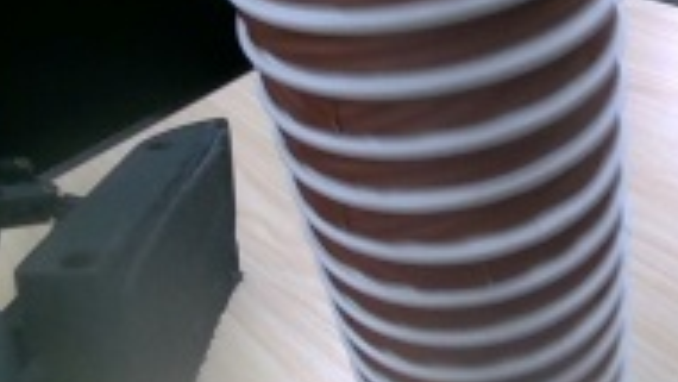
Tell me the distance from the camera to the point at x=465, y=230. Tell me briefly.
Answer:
17.5 centimeters.
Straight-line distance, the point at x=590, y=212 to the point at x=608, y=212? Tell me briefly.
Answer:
roughly 1.1 centimeters
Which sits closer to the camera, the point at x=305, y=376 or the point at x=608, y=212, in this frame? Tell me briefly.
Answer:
The point at x=608, y=212 is closest.
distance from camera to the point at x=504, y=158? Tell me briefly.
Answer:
Maybe 16.4 centimeters.
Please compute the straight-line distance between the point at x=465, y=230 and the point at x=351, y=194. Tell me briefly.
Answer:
It comes to 2.7 centimeters.
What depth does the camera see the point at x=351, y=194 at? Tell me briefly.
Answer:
17.8 centimeters, roughly.
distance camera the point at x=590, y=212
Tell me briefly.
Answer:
Close to 18.3 centimeters.
